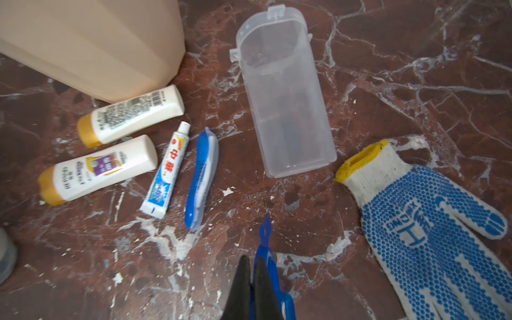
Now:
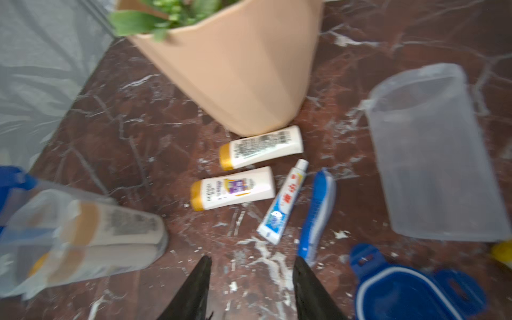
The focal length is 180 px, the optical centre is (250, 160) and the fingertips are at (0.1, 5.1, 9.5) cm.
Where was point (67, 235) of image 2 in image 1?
out of view
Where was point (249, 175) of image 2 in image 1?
[119, 148]
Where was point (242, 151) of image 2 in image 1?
[108, 120]
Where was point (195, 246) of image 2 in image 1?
[61, 249]
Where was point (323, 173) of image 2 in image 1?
[206, 133]
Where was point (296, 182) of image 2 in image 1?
[177, 146]
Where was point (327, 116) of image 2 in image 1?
[210, 74]
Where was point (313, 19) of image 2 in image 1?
out of view
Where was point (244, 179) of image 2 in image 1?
[112, 153]
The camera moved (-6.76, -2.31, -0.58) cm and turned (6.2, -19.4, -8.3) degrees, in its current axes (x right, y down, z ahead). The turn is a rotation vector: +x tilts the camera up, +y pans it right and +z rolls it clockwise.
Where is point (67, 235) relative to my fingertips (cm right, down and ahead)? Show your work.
Same point in image 1: out of view, so can't triangulate
Depth by eye ≈ 15.6 cm
Right of the camera ≈ -15.8 cm
Down from the camera ≈ 6.0 cm
From the fingertips = (right, down, depth) − fingertips = (-15.8, 6.0, 15.6) − (0.1, 5.1, 9.5) = (-15.9, 0.9, 6.1) cm
Between the fingers? no
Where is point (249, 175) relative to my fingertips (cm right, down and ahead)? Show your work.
Same point in image 1: (119, 148)
Lens distortion: small
Without the rotation = (119, 148) rotated by (-6.2, 19.4, 8.3) degrees = (198, 156)
Parallax in x = 198 − 249 = -51 px
Pixels from centre = 198 − 250 = -52 px
Depth = (focal length × move right − pixels from centre × move ahead) / parallax = (180 × (-6.76) − (-52) × (-0.58)) / (-51) = (-1216.8 − 30.16) / (-51) = -1246.96 / (-51) = 24.5 cm
Right of the camera = (x − centre x) × depth / focal length = (249 − 250) × 24.5 / 180 = -0.1 cm
Down from the camera = (y − centre y) × depth / focal length = (175 − 160) × 24.5 / 180 = 2.0 cm
From the fingertips = (right, down, depth) − fingertips = (-0.1, 2.0, 24.5) − (0.1, 5.1, 9.5) = (-0.2, -3.1, 15.0) cm
Between the fingers? no
